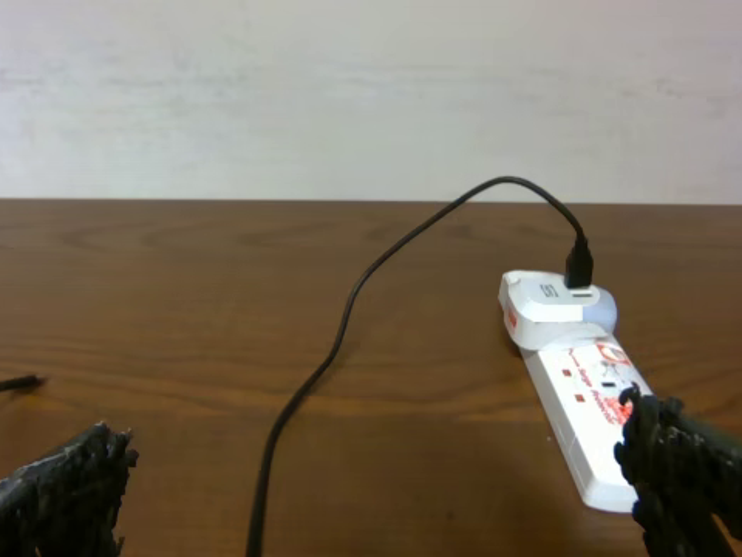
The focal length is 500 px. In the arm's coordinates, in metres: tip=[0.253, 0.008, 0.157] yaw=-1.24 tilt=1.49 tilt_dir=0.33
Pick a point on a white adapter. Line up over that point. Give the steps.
White adapter: pixel (561, 319)
Where the gripper would land: below the picture
Gap right in the picture ≈ 0.133 m
Gap up in the picture ≈ 0.205 m
Picture right, in the arm's axes = (cos(yaw), sin(yaw)) = (cos(-1.24), sin(-1.24)) = (0.325, -0.946)
Picture up, in the arm's axes = (-sin(yaw), cos(yaw)) = (0.946, 0.325)
Move = gap right × picture right + gap up × picture up = 0.133 × (0.325, -0.946) + 0.205 × (0.946, 0.325) = (0.237, -0.059) m
Goal = tip + move = (0.253, 0.008) + (0.237, -0.059) = (0.490, -0.051) m
Length of the move = √(0.237² + (-0.059)²) = 0.244 m
Lined up already (within 0.02 m)? 0.244 ≥ 0.02, so no
